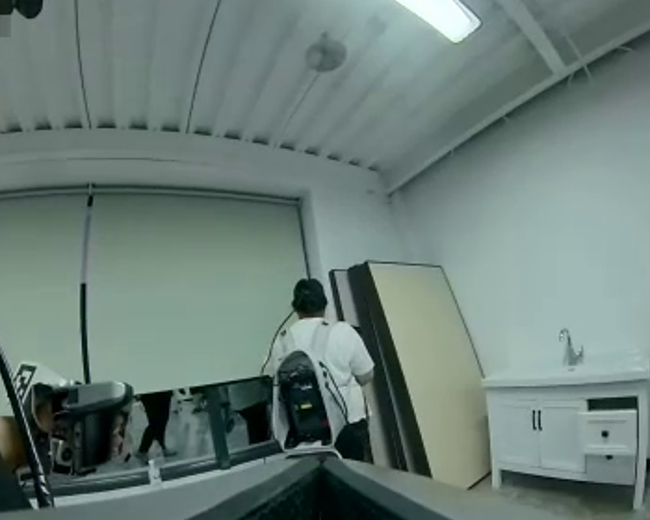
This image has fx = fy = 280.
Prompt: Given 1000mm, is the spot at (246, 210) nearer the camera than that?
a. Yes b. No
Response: b. No

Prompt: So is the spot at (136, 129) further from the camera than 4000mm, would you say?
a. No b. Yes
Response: a. No

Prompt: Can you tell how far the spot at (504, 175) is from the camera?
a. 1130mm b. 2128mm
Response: b. 2128mm

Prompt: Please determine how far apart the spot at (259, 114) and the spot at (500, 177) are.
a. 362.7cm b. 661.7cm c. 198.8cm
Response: c. 198.8cm

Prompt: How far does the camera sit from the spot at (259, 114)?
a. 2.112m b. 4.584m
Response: a. 2.112m

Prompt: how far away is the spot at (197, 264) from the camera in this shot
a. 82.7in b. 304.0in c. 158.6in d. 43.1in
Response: a. 82.7in

